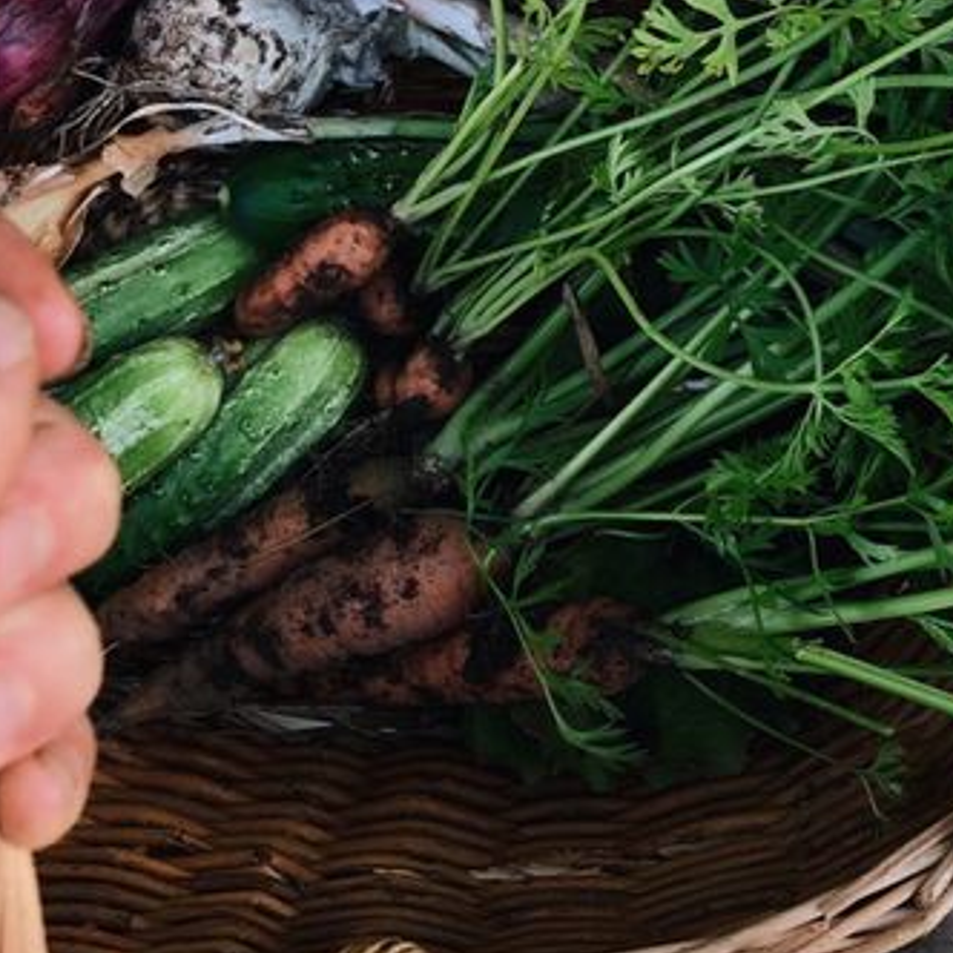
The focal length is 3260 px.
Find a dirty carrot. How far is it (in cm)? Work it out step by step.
Position in the image: (322, 618)
Opposite edges: (116, 719), (472, 549)
Size in pixels = √((472 - 116)² + (719 - 549)²) = 395 px
Real size ≈ 11.8 cm
Depth = focal length × real size / size in pixels = 3260 × 11.8 / 395 = 97.4 cm
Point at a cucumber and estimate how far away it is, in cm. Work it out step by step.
Position in the image: (242, 446)
Opposite edges: (90, 595), (357, 340)
Size in pixels = √((357 - 90)² + (595 - 340)²) = 369 px
Real size ≈ 11.2 cm
Depth = focal length × real size / size in pixels = 3260 × 11.2 / 369 = 98.9 cm
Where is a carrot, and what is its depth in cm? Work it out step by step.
Position in the image: (429, 670)
Opposite edges: (119, 710), (641, 641)
Size in pixels = √((641 - 119)² + (710 - 641)²) = 527 px
Real size ≈ 15.8 cm
Depth = focal length × real size / size in pixels = 3260 × 15.8 / 527 = 97.7 cm
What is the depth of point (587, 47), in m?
0.941
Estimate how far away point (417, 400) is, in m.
0.980
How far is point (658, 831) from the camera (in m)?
0.997
